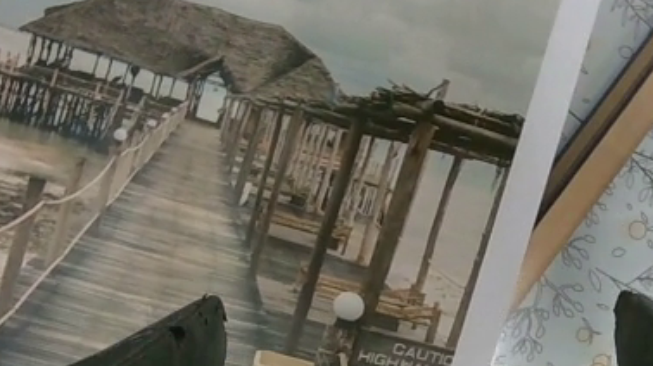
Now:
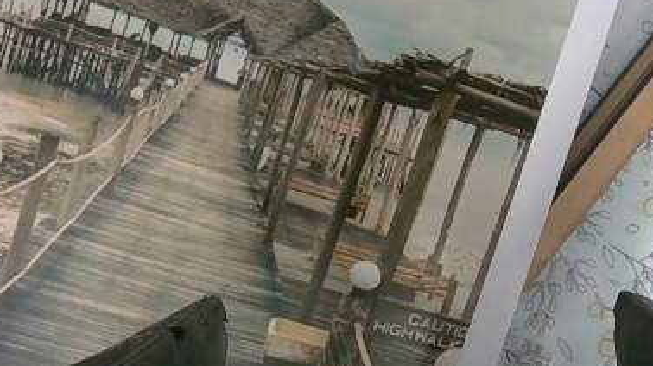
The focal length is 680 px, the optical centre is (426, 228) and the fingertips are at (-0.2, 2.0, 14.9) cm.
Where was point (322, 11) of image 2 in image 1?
[298, 48]
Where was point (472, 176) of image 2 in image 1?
[452, 205]
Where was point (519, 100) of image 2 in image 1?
[496, 129]
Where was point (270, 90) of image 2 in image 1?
[250, 127]
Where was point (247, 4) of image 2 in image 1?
[226, 44]
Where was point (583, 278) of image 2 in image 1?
[570, 303]
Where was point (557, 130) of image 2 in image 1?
[536, 156]
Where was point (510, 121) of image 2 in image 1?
[488, 150]
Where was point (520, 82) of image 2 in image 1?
[497, 110]
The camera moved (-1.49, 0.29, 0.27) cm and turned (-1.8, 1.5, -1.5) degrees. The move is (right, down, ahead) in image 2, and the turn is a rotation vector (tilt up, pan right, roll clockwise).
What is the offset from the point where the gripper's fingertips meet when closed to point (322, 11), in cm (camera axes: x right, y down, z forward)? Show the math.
In image 1: (298, 48)
Lens distortion: small
Without the rotation = (298, 48) rotated by (1.8, -1.5, 1.5) degrees = (283, 20)
Shift in x = 283 − 322 = -39 px
Pixels from centre = 283 − 426 = -143 px
Depth = (focal length × move right − pixels from centre × move ahead) ÷ shift = (680 × (-1.49) − (-143) × 0.27) ÷ (-39) = (-1013.2 − (-38.61)) ÷ (-39) = -974.59 ÷ (-39) = 25.0 cm
Right of the camera = (x − centre x) × depth ÷ focal length = (322 − 426) × 25.0 ÷ 680 = -3.8 cm
Down from the camera = (y − centre y) × depth ÷ focal length = (11 − 228) × 25.0 ÷ 680 = -8.0 cm
From the fingertips = (right, down, depth) − fingertips = (-3.8, -8.0, 25.0) − (-0.2, 2.0, 14.9) = (-3.6, -10.0, 10.1) cm
Would the fingertips close on that exact spot? no
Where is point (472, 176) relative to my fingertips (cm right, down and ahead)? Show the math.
In image 1: (452, 205)
Lens distortion: small
Without the rotation = (452, 205) rotated by (1.8, -1.5, 1.5) degrees = (435, 184)
Shift in x = 435 − 472 = -37 px
Pixels from centre = 435 − 426 = 9 px
Depth = (focal length × move right − pixels from centre × move ahead) ÷ shift = (680 × (-1.49) − 9 × 0.27) ÷ (-37) = (-1013.2 − 2.43) ÷ (-37) = -1015.63 ÷ (-37) = 27.4 cm
Right of the camera = (x − centre x) × depth ÷ focal length = (472 − 426) × 27.4 ÷ 680 = 1.9 cm
Down from the camera = (y − centre y) × depth ÷ focal length = (176 − 228) × 27.4 ÷ 680 = -2.1 cm
From the fingertips = (right, down, depth) − fingertips = (1.9, -2.1, 27.4) − (-0.2, 2.0, 14.9) = (2.1, -4.1, 12.5) cm
Would the fingertips close on that exact spot? no
